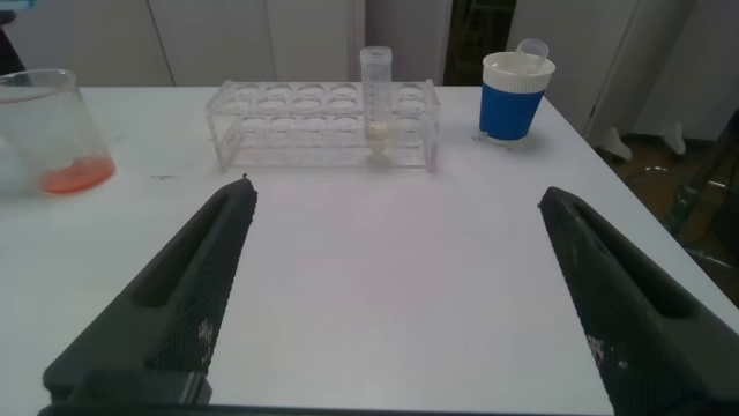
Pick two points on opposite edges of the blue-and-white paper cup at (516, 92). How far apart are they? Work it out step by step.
True span ≈ 9.8 cm
Edges: (514, 142), (519, 57)
Span in the image = √((519 − 514)² + (142 − 57)²) = 85 px
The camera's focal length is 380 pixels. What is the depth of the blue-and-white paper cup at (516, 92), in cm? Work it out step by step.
Depth = focal length × true span ÷ span in the image = 380 × 9.8 ÷ 85 = 43.8 cm
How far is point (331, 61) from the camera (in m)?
1.125
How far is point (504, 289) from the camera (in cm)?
28.7
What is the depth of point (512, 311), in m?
0.272
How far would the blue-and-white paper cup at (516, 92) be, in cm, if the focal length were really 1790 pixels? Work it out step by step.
Depth = focal length × true span ÷ span in the image = 1790 × 9.8 ÷ 85 = 206.4 cm
